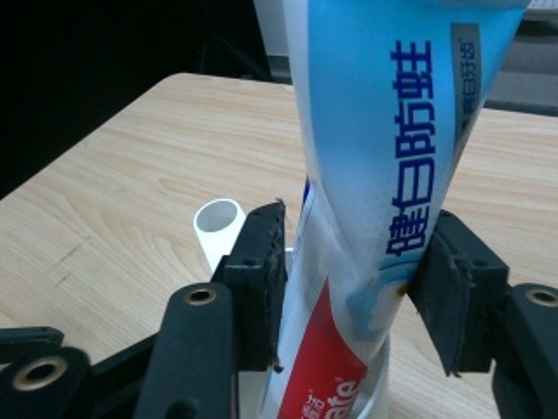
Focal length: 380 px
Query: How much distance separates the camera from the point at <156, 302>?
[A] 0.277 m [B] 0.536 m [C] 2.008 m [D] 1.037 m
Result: A
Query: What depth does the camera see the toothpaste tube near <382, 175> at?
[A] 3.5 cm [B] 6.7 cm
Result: B
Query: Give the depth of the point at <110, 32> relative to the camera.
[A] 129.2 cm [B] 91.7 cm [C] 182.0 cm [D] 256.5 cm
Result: A
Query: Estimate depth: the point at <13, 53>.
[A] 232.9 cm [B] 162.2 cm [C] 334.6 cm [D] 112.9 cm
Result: D
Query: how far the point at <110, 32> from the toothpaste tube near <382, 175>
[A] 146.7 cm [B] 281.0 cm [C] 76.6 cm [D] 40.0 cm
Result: A
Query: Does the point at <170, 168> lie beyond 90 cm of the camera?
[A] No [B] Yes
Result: A
